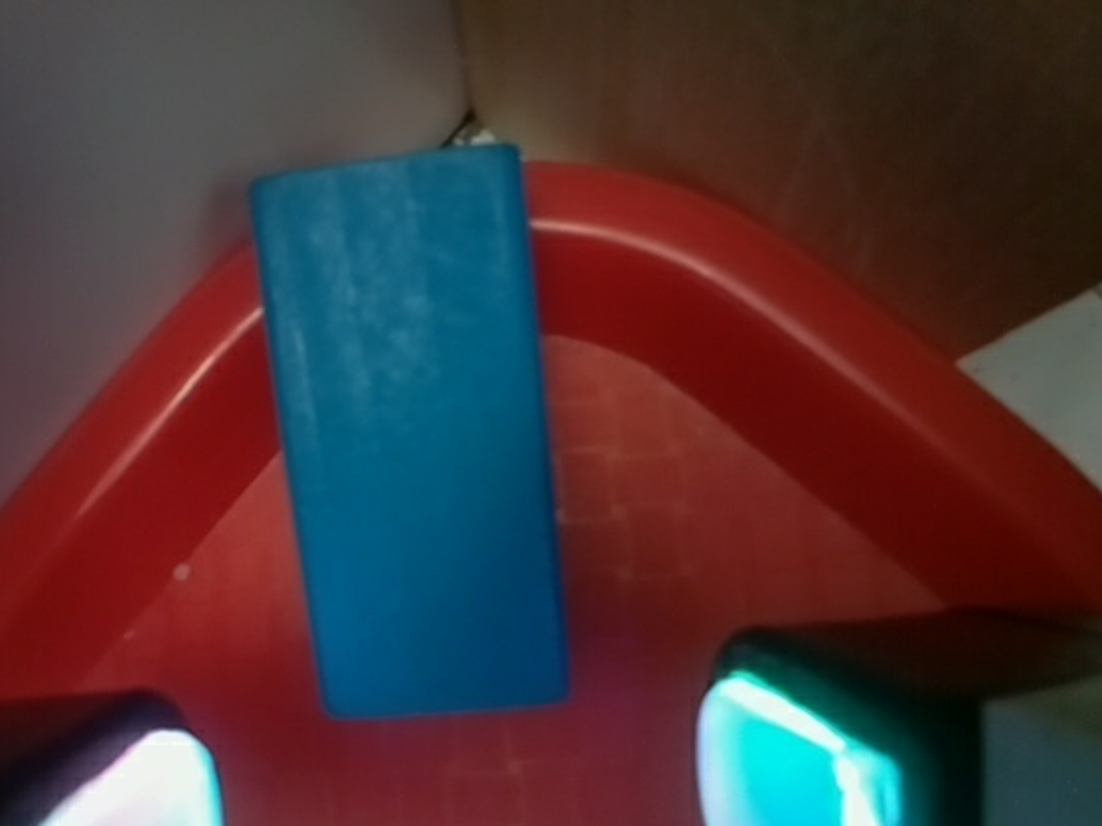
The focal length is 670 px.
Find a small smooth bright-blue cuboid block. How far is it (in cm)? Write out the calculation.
Location: (396, 262)
Opposite edges: (383, 161), (449, 712)
Size in pixels = √((449 − 383)² + (712 − 161)²) = 555 px
Physical size ≈ 6.1 cm
Depth = focal length × physical size ÷ size in pixels = 670 × 6.1 ÷ 555 = 7.4 cm
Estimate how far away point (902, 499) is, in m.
0.076
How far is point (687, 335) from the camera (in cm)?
8.2
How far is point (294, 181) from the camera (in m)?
0.072
